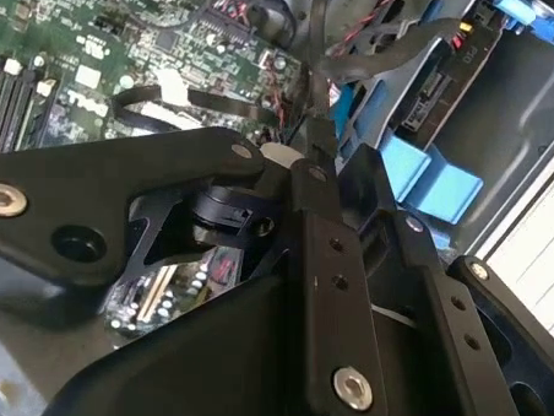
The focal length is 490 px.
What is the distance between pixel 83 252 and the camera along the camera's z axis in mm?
74

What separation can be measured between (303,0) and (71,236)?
28.1 centimetres

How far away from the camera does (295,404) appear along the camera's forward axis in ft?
0.211

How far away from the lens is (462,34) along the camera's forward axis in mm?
181

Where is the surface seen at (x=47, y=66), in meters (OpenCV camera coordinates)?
(-0.147, -0.091, 0.317)

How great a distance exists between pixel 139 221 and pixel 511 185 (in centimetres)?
18.9

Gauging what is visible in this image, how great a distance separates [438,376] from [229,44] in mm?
277

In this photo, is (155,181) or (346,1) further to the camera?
(346,1)

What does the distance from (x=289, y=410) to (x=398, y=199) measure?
0.544ft

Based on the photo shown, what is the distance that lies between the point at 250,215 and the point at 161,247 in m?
0.020

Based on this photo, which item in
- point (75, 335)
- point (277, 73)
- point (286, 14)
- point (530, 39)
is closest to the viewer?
point (75, 335)

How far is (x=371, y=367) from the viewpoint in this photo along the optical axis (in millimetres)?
70

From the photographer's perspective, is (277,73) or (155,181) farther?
(277,73)

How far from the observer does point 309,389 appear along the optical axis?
63mm

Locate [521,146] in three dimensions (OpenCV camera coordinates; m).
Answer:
(0.120, -0.030, 0.227)

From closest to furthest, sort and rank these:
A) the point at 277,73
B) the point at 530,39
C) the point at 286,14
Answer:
the point at 530,39 → the point at 286,14 → the point at 277,73

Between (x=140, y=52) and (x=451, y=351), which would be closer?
(x=451, y=351)

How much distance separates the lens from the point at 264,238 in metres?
0.113

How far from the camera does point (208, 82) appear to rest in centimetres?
32.6

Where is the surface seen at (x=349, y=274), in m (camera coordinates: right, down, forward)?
(0.013, 0.012, 0.086)

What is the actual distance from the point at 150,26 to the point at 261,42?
7.0cm

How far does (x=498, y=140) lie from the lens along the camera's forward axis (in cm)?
24.3

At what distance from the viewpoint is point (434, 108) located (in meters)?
0.203
